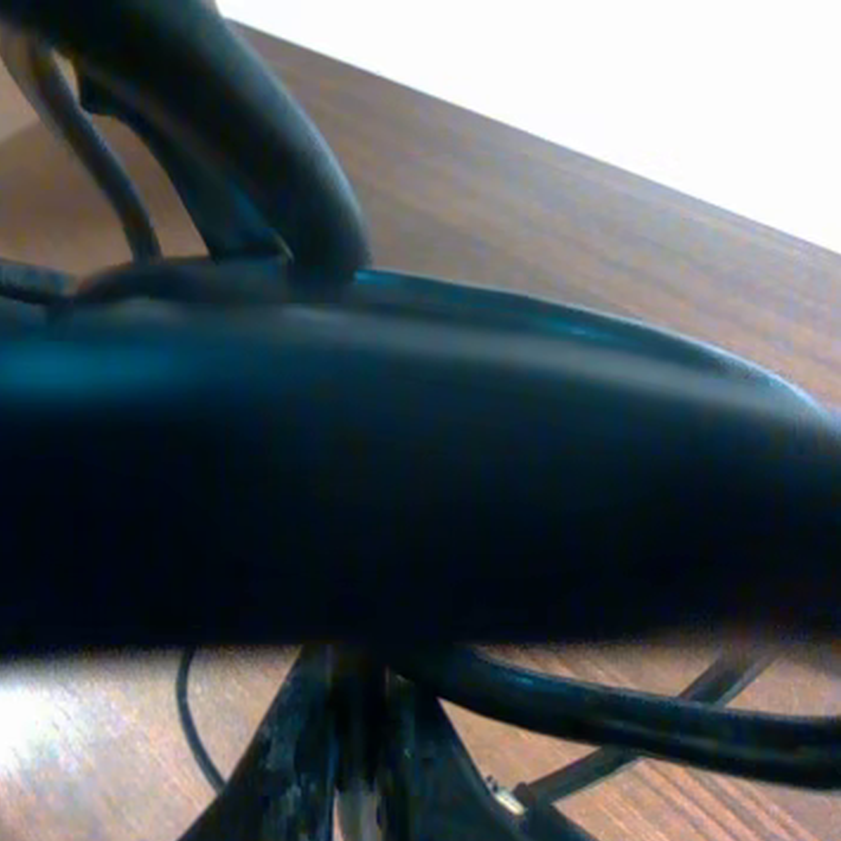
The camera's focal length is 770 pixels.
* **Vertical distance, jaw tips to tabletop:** 33.7 centimeters.
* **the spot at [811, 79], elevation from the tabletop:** 12.3 centimeters.
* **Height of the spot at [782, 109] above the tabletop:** 9.7 centimeters.
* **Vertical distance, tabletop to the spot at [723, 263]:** 0.0 centimeters.
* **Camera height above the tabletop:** 43.2 centimeters.
